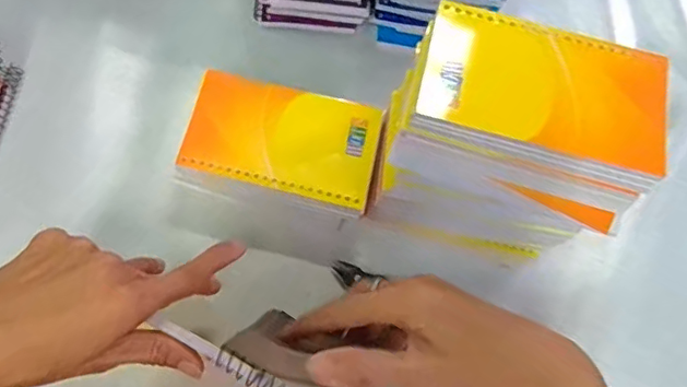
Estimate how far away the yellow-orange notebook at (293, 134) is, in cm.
44.7
